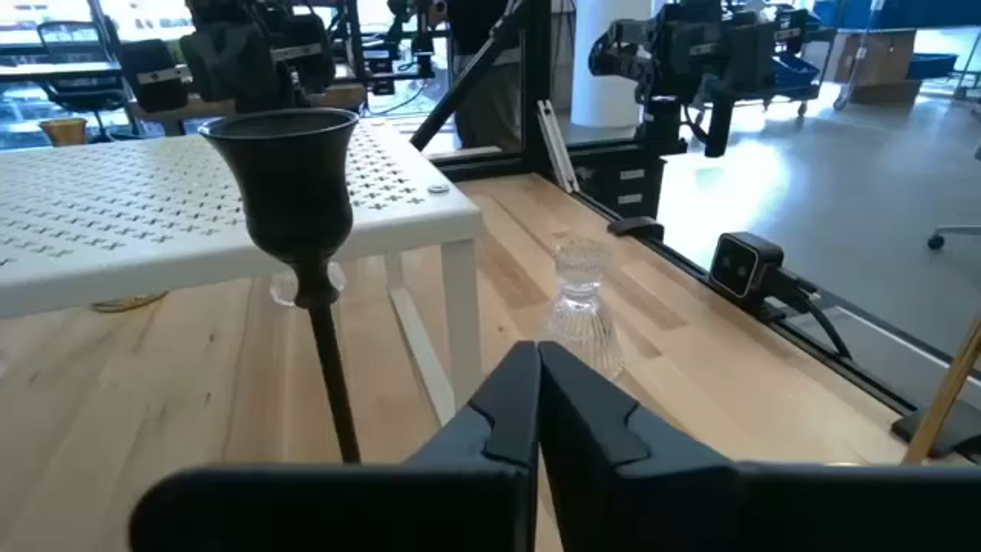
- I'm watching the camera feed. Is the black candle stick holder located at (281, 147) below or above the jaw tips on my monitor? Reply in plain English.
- The black candle stick holder located at (281, 147) appears above the jaw tips in the photo.
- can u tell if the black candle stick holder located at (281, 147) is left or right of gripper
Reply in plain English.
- With the gripper as reference, the black candle stick holder sits to the left.
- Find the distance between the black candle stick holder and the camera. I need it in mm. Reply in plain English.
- In camera coordinates, the black candle stick holder has a depth of 105mm.
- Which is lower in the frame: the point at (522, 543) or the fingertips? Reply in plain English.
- The point at (522, 543) is lower in the frame.
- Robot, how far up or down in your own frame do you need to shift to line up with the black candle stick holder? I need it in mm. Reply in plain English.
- From the hand camera's perspective, the black candle stick holder is offset from the gripper centerline by 46mm up.
